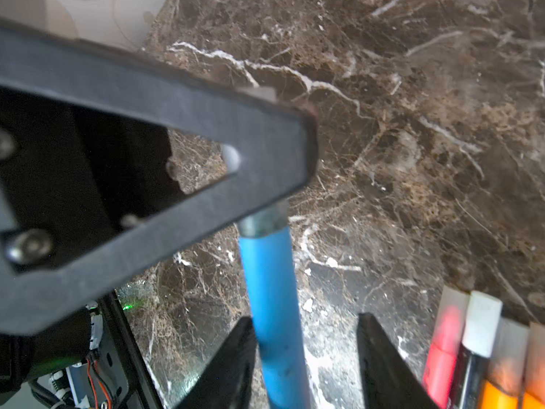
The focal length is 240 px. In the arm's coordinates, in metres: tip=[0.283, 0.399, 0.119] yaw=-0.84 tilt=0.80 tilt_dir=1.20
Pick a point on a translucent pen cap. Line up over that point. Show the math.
Translucent pen cap: at (507, 362)
Where the gripper would land: (307, 328)
Error right in the image ≈ 0.082 m
Error up in the image ≈ -0.030 m
Image right, in the arm's axes = (cos(yaw), sin(yaw)) = (cos(-0.84), sin(-0.84)) = (0.667, -0.745)
Image up, in the arm's axes = (-sin(yaw), cos(yaw)) = (0.745, 0.667)
Move = error right × image right + error up × image up = 0.082 × (0.667, -0.745) + (-0.030) × (0.745, 0.667) = (0.032, -0.081) m
New position = tip + move = (0.283, 0.399) + (0.032, -0.081) = (0.315, 0.318) m
Length of the move = √(0.032² + (-0.081)²) = 0.087 m
Already lined up (within 0.02 m)? 0.087 ≥ 0.02, so no
